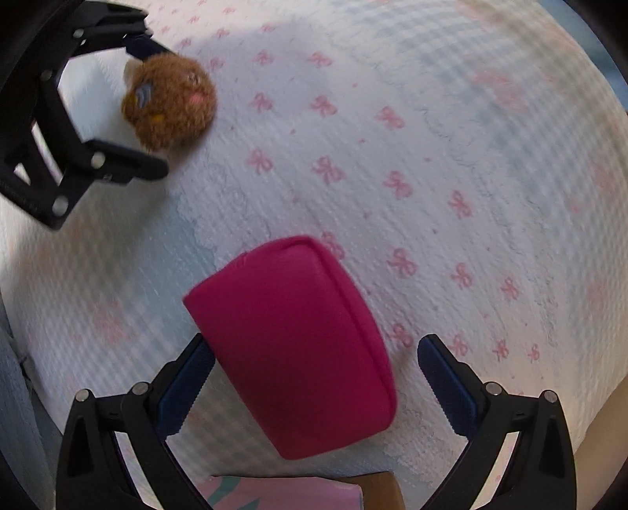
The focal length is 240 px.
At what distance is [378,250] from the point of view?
11.6 cm

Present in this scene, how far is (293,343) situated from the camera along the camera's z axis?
0.093 m

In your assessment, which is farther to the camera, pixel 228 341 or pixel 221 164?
pixel 221 164

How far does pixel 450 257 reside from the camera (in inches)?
4.41

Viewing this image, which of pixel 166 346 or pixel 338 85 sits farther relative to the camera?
pixel 166 346

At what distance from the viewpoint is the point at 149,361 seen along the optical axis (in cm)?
13.6

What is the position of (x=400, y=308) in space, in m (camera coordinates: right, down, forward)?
(0.044, 0.021, 0.117)

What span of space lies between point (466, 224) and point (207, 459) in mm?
256

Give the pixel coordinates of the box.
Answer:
(283,492)

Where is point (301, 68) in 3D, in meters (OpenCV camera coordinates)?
(-0.008, -0.124, 0.112)

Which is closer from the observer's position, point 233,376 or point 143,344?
point 233,376

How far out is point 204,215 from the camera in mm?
124

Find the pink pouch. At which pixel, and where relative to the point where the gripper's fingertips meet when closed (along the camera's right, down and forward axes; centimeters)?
[291, 345], offset (-1.0, -0.5, -3.6)

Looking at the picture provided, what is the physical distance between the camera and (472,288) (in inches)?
4.40

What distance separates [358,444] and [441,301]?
0.351 feet

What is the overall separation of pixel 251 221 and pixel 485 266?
13.1 centimetres

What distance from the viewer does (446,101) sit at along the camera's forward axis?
104 mm

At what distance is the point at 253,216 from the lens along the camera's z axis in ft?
0.397

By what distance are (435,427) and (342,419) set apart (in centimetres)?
8.2
